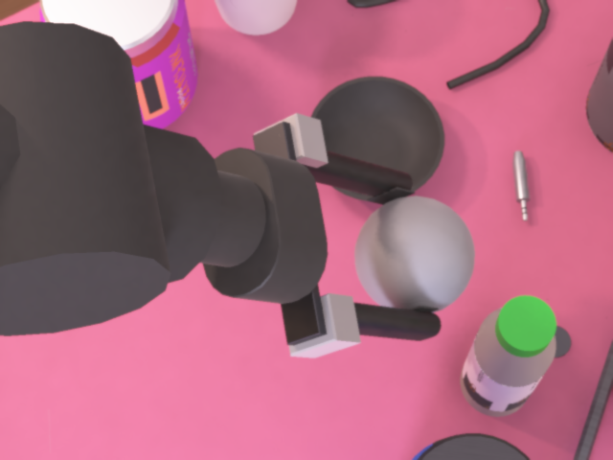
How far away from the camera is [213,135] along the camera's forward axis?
84.4 centimetres

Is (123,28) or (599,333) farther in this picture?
(599,333)

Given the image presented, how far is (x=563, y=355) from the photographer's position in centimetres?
78.8

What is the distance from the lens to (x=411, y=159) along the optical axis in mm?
831

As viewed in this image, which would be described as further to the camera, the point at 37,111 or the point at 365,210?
the point at 365,210

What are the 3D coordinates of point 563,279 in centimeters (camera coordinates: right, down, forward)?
(16.1, 3.1, 80.7)

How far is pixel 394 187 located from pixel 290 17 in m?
0.215

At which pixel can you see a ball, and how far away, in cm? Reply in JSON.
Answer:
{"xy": [415, 254], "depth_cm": 68.2}

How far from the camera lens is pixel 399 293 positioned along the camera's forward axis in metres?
0.690

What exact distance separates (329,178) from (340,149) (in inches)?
6.55

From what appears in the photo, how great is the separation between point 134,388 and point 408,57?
285 mm

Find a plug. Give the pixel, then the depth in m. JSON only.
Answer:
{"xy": [521, 182], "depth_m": 0.821}

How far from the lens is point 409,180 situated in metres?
0.716

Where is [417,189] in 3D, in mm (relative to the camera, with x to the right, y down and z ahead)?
(69, -25, 804)

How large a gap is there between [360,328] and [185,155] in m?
0.155

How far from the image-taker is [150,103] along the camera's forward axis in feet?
2.627

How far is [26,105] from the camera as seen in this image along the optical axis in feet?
1.564

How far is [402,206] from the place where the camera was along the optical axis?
69.8 centimetres
